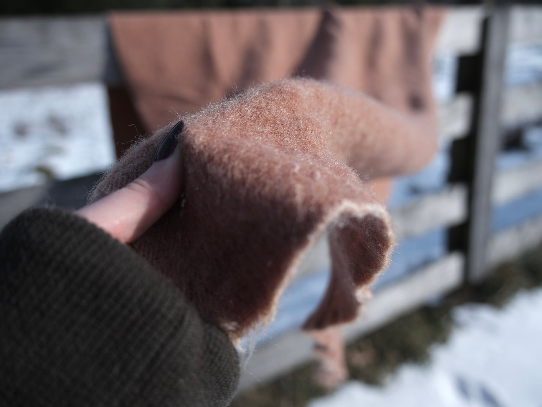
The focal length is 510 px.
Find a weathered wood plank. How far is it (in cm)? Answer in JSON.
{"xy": [487, 139], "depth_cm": 194.6}
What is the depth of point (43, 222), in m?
0.51
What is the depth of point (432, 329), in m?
2.04
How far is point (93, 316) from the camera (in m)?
0.49
